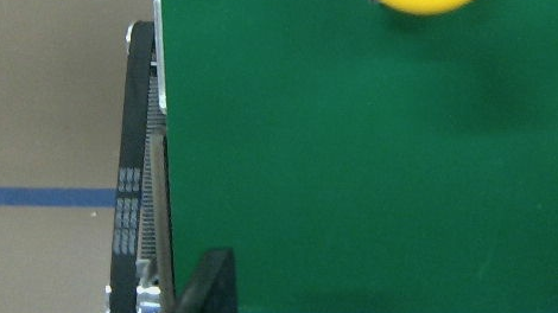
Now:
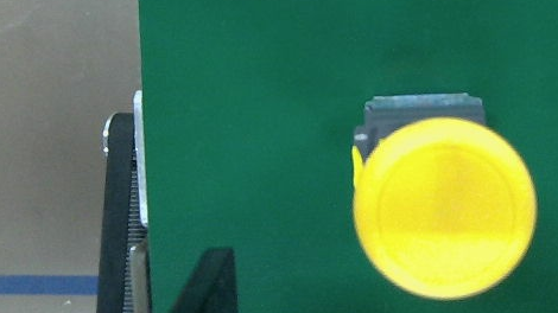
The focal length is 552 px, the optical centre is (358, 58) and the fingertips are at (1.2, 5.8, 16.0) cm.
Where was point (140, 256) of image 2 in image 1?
[159, 138]
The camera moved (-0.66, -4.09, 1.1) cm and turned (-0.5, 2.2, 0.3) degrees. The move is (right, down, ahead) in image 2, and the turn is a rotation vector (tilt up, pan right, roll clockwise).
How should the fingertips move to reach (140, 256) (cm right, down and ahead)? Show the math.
Match in image 1: (159, 138)
Lens distortion: small
With the camera's turn undone = (159, 138) rotated by (0.5, -2.2, -0.3) degrees = (135, 135)
Parallax in y = 135 - 256 = -121 px
Pixels from centre = 135 - 58 = 77 px
Depth = (focal length * move down - pixels from centre * move ahead) / parallax = (552 * (-4.09) - 77 * 1.1) / (-121) = (-2257.68 - 84.7) / (-121) = -2342.38 / (-121) = 19.4 cm
Right of the camera = (x - centre x) * depth / focal length = (140 - 358) * 19.4 / 552 = -7.7 cm
Down from the camera = (y - centre y) * depth / focal length = (256 - 58) * 19.4 / 552 = 7.0 cm
Offset = (right, down, depth) - fingertips = (-7.7, 7.0, 19.4) - (1.2, 5.8, 16.0) = (-8.9, 1.2, 3.4) cm
Between the fingers? no
